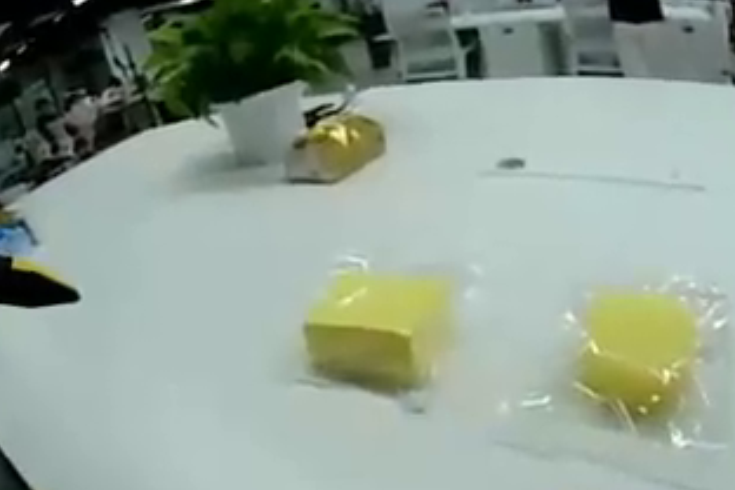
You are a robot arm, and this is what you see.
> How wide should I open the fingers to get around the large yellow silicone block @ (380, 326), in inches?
3.9
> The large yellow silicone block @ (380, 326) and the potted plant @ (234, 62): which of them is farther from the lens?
potted plant
